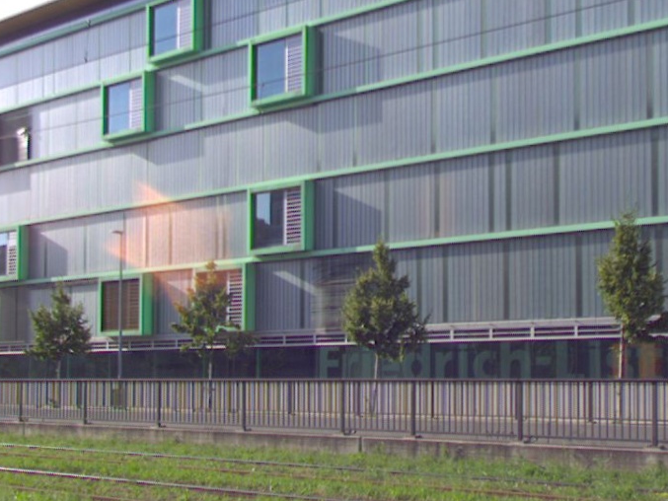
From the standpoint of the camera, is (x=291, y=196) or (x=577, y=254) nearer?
(x=577, y=254)

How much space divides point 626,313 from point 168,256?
95.3 ft

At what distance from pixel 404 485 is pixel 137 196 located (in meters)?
44.9

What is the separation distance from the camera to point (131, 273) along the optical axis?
53.8m

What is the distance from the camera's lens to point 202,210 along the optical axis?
5165 cm

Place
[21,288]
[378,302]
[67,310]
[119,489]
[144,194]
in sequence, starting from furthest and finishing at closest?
[21,288] → [144,194] → [67,310] → [378,302] → [119,489]

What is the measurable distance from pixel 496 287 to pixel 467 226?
2947mm

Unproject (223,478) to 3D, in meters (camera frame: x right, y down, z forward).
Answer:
(-1.45, 2.90, 12.68)

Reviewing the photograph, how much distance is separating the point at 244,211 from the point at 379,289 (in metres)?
13.9

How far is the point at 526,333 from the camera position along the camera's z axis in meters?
39.4

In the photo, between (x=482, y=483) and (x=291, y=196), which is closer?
(x=482, y=483)

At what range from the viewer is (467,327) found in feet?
137

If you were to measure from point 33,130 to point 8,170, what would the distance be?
10.4 feet

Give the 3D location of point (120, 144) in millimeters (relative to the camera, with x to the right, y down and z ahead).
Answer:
(-12101, -5775, 56414)

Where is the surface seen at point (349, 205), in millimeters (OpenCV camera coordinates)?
(708, -1965, 45969)

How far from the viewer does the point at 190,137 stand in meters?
52.7

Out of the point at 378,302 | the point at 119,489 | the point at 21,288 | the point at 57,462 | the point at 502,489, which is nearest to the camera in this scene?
the point at 119,489

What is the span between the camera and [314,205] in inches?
1858

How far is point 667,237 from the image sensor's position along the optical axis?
121ft

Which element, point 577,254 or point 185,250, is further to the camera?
point 185,250

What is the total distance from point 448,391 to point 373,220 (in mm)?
8516

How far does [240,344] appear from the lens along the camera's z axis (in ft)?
142

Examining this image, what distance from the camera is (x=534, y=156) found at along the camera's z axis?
133 feet
